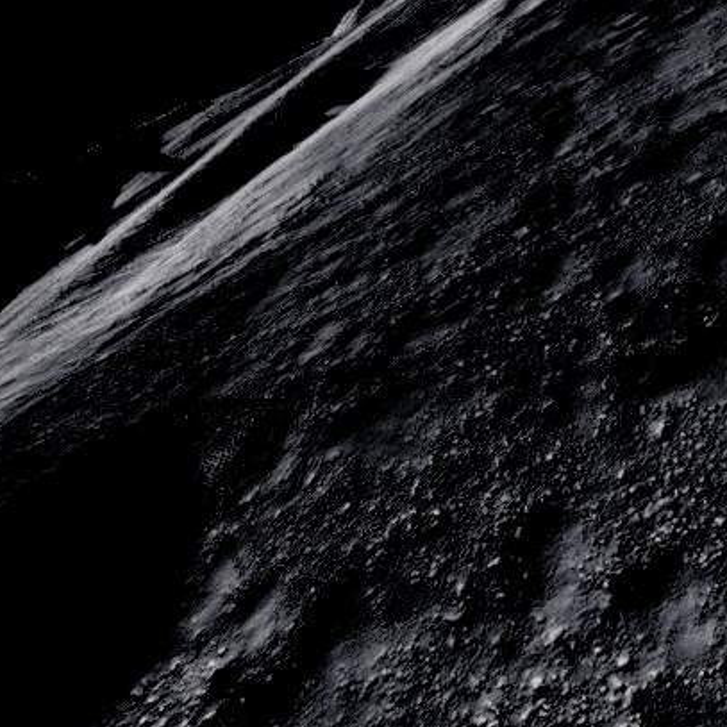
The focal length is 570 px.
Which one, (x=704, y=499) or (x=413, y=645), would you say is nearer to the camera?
(x=704, y=499)

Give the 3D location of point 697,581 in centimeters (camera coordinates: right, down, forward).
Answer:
(250, 161, 411)

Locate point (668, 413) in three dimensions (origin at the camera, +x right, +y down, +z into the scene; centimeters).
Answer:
(290, 46, 517)

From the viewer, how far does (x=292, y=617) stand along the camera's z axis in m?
6.06

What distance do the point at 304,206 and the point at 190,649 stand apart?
11904mm

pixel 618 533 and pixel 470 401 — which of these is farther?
pixel 470 401

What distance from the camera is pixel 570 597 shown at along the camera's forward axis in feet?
15.0

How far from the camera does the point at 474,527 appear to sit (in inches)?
218

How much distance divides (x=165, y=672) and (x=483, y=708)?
383 cm

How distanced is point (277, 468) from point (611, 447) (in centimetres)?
445

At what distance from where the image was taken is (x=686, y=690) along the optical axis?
373 centimetres

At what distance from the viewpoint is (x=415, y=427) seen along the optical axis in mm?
6925

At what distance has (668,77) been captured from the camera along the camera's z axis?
32.4 feet

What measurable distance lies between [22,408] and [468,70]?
15.3 metres

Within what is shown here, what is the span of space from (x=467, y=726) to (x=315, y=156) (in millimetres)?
19304

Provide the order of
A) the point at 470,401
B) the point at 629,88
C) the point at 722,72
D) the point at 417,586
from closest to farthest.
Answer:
1. the point at 417,586
2. the point at 470,401
3. the point at 722,72
4. the point at 629,88

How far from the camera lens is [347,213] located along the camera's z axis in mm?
13486

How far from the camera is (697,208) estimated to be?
22.6ft

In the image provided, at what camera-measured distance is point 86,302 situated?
74.2ft

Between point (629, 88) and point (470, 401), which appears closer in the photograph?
point (470, 401)

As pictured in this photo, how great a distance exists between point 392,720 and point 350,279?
750cm

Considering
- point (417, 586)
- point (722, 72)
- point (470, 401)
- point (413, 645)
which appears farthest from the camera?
point (722, 72)

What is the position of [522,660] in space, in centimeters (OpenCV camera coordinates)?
(126, 231, 447)
